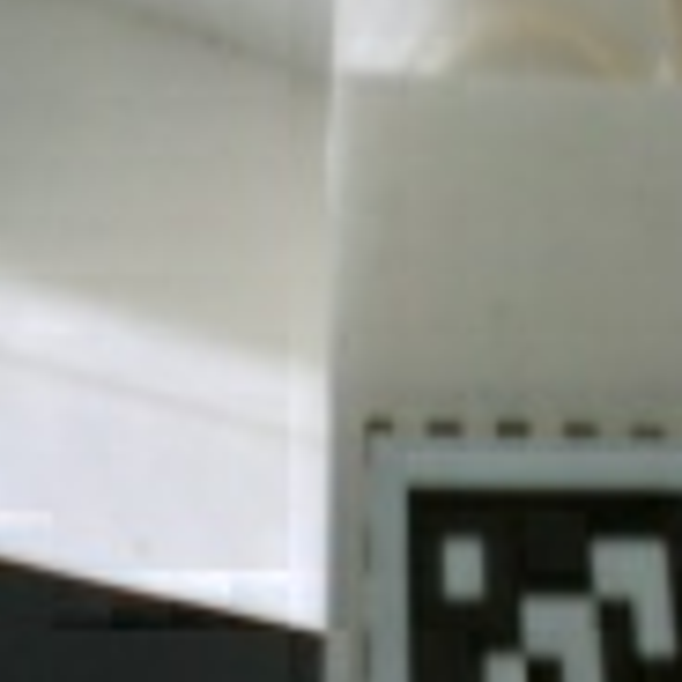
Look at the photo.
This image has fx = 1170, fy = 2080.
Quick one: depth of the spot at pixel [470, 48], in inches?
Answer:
Around 3.7 inches.
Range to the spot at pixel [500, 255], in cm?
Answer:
About 8.4 centimetres.
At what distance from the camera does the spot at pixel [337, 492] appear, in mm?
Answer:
Roughly 78 millimetres.
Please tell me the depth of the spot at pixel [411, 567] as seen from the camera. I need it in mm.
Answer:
It's about 75 millimetres away.
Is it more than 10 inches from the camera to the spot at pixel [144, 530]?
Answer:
no
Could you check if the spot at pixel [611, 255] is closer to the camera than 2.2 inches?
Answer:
no
